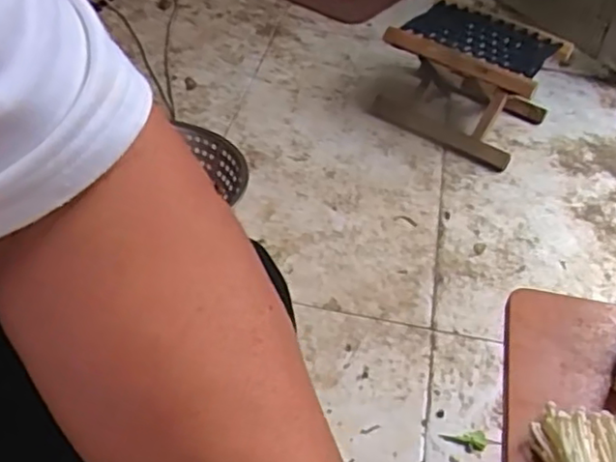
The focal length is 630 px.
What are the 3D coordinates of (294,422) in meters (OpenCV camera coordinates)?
(-0.004, 0.063, 0.207)

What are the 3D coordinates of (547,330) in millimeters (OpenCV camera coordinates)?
(211, 87, 548)

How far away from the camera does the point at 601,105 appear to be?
1.25 metres

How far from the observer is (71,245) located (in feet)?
0.74

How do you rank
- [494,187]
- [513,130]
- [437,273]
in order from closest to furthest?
[437,273] < [494,187] < [513,130]

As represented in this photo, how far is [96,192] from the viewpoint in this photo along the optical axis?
0.23 metres

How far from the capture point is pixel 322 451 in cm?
20.7

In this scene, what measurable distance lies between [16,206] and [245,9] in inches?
51.83

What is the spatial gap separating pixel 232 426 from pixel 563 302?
0.45 metres

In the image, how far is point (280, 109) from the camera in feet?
3.88

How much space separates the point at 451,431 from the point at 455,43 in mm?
652

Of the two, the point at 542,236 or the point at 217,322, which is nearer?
the point at 217,322

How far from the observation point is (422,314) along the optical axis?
34.49 inches

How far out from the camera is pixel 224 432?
0.656 ft

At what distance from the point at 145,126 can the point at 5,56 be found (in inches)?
2.33

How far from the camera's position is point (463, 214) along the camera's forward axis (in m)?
1.02

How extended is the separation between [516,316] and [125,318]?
0.43 m

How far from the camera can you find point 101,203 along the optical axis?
23.1cm

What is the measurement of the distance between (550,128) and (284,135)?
1.661 ft

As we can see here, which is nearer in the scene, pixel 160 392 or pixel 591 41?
pixel 160 392

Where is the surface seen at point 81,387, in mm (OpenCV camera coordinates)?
(-78, 54, 223)

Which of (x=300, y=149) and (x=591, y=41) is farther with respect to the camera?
(x=591, y=41)

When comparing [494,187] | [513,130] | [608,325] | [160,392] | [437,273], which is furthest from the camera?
[513,130]
